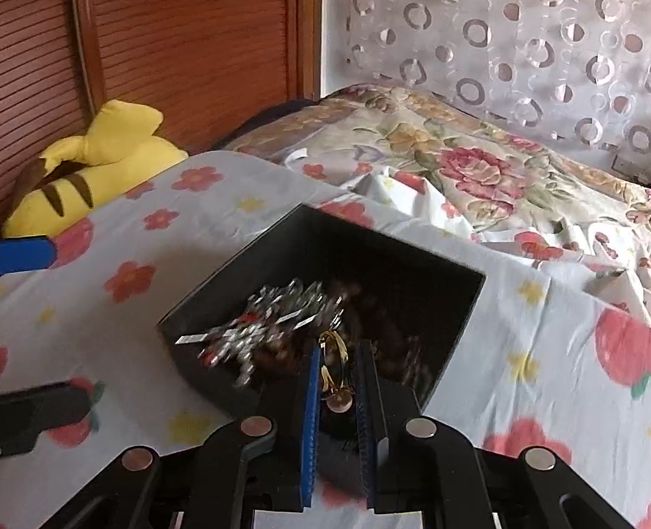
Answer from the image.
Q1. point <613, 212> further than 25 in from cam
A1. yes

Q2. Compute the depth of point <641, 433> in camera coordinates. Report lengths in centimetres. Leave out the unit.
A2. 16.9

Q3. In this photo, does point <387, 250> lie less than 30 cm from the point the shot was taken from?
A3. yes

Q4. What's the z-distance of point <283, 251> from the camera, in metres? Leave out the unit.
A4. 0.249

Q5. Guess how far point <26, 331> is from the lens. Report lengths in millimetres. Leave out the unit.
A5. 234

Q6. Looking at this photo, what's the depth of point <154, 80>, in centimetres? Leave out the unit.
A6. 78.5

